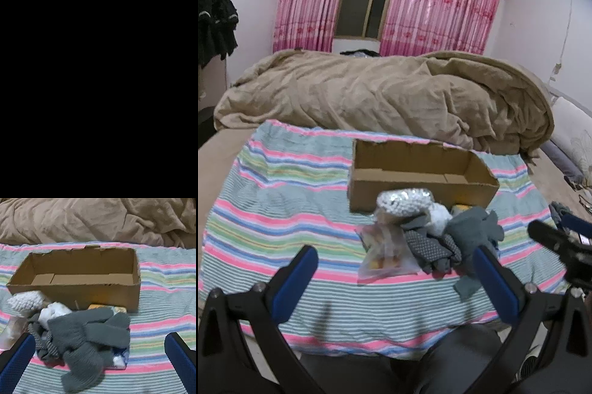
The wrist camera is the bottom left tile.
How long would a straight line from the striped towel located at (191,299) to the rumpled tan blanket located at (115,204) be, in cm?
32.7cm
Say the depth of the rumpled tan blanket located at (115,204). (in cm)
39.8cm
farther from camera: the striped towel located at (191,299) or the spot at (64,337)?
the striped towel located at (191,299)
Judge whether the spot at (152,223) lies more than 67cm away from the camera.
no
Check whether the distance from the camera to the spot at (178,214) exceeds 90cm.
no
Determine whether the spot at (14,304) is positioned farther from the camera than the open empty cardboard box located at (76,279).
no
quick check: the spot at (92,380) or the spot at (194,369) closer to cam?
the spot at (194,369)
